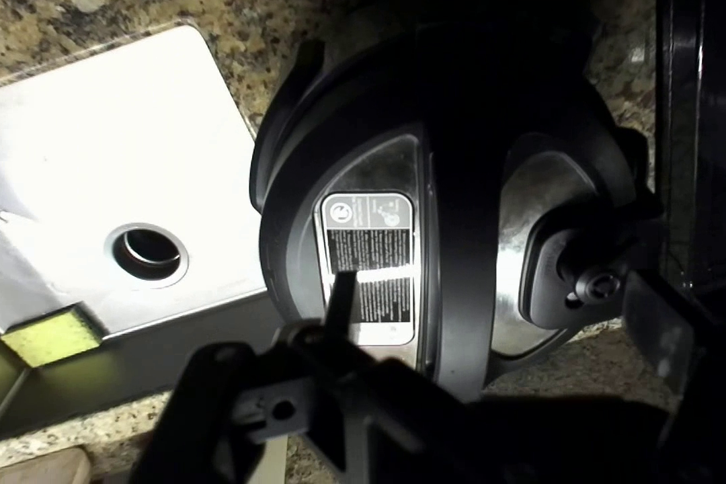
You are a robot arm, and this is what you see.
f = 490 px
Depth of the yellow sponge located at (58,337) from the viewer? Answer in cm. Approximately 74.0 cm.
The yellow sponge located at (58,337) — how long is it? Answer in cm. Approximately 12.6 cm.
